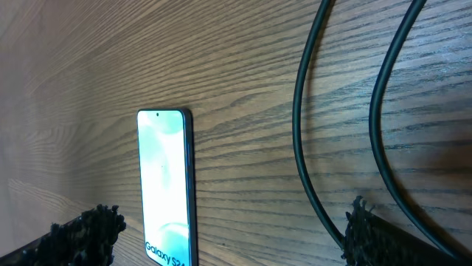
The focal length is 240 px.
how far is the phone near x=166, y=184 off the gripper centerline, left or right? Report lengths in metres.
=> Left 0.064 m
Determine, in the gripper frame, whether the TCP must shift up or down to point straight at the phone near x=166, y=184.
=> Down
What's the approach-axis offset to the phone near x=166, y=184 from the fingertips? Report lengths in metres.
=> 0.110 m
